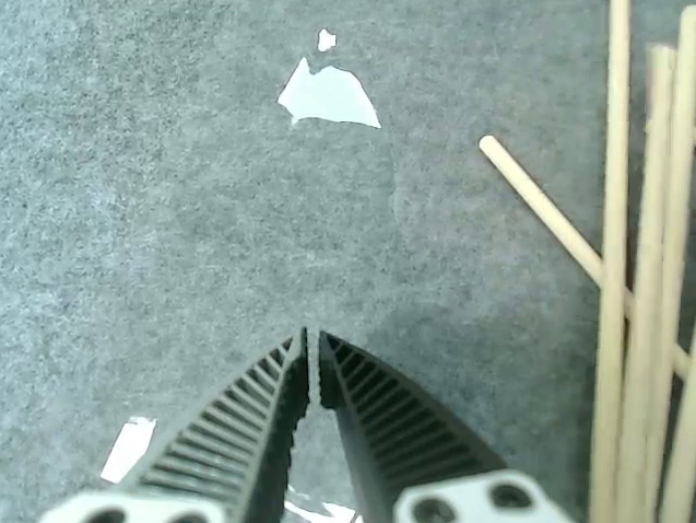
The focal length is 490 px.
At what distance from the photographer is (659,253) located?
138mm

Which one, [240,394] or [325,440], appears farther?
[325,440]

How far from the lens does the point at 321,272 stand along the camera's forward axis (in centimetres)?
16.8

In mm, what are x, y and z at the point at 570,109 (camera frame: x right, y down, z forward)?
(73, -50, 163)

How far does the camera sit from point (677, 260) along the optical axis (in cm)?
13.6

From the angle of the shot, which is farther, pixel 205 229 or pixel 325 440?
pixel 205 229

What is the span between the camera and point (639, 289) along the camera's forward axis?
0.139m

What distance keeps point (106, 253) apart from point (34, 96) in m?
0.087

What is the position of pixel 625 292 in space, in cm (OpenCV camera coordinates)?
(7.9, 0.9, 14.2)

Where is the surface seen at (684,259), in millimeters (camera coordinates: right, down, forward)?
(99, 0, 145)

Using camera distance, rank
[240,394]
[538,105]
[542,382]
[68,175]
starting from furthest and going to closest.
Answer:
[68,175] → [538,105] → [542,382] → [240,394]

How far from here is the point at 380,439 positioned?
8.9 cm

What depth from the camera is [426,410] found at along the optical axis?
9.5 cm

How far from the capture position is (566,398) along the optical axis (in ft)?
0.468

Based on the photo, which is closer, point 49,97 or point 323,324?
point 323,324

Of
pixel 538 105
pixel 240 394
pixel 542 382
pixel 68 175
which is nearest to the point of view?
pixel 240 394

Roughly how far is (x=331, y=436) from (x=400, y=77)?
126mm

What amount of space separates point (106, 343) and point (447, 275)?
12.4 centimetres

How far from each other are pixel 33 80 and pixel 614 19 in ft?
0.768

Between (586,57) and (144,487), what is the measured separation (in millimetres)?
176

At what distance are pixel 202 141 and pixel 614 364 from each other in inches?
6.28

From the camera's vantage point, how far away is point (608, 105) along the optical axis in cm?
16.0

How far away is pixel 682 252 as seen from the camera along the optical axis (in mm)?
137
